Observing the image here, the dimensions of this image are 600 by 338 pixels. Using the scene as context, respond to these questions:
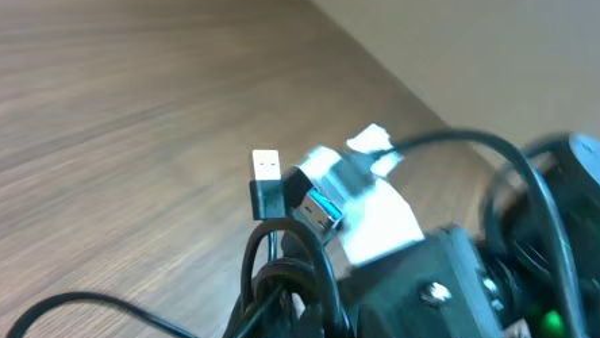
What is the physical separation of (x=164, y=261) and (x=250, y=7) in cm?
51.3

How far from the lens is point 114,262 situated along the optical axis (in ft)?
1.19

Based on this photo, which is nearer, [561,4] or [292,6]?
[561,4]

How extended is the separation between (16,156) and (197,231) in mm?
158

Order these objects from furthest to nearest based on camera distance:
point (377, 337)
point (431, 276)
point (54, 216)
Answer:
point (54, 216) → point (431, 276) → point (377, 337)

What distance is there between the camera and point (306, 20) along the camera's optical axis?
834 mm

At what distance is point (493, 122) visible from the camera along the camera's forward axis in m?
0.83

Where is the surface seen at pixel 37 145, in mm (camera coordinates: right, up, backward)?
(-223, 20, -396)

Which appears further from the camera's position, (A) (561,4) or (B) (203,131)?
(A) (561,4)

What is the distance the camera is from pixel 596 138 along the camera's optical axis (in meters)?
0.74

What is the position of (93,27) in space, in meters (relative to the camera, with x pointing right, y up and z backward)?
(-0.234, 0.162, -0.525)

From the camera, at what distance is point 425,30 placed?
0.83 m

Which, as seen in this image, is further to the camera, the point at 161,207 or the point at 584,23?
the point at 584,23

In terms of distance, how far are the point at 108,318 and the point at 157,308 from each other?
3.5cm

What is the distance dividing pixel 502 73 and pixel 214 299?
2.200 ft

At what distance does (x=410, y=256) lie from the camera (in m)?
0.15

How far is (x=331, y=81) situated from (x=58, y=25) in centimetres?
39.4

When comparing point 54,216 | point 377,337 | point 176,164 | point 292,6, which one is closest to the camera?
point 377,337

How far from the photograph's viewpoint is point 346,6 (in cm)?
89.0

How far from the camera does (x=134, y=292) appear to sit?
35.6 cm

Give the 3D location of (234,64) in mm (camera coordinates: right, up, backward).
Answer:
(-89, 145, -621)

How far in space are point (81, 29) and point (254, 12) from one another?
30.6 centimetres

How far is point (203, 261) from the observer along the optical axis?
15.83 inches
